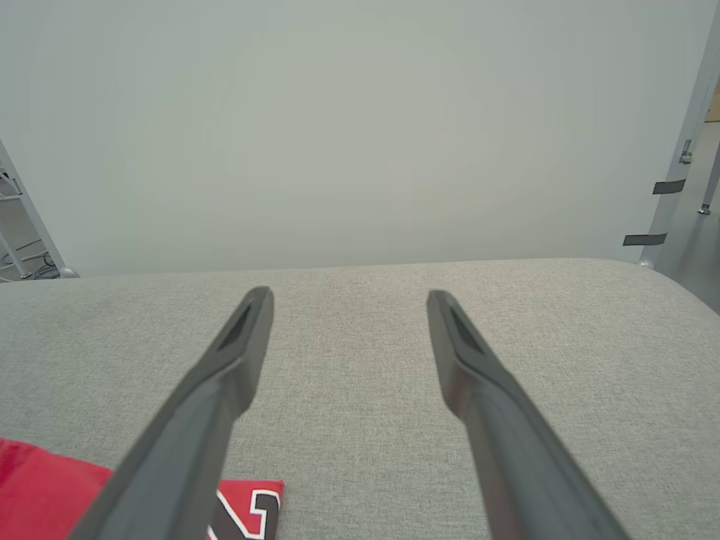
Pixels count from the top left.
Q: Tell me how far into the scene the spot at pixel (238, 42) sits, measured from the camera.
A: 55.8 centimeters.
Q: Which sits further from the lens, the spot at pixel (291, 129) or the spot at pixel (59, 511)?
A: The spot at pixel (291, 129).
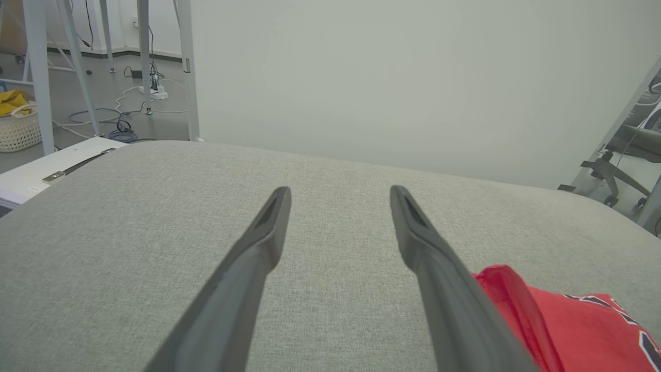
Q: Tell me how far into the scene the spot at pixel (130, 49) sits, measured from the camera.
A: 266.2 centimeters.
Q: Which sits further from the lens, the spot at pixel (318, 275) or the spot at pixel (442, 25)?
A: The spot at pixel (442, 25).
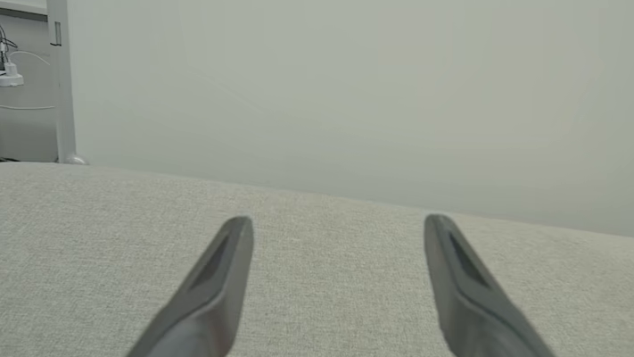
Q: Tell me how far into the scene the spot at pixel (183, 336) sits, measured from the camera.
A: 7.2 centimeters.
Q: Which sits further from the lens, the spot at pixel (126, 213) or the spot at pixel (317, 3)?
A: The spot at pixel (317, 3).
